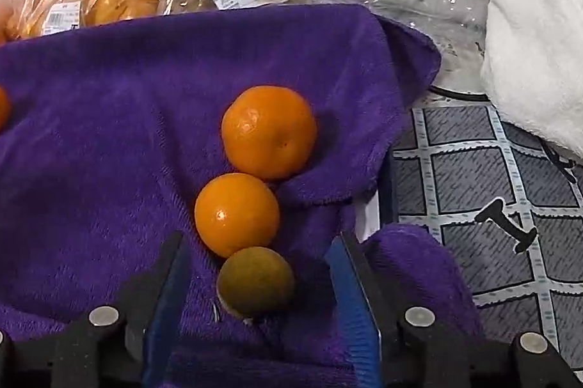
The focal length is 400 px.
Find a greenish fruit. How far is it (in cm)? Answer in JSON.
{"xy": [255, 280], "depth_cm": 12.7}
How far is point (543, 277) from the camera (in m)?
0.119
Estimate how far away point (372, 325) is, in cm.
7.6
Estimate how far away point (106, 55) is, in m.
0.266
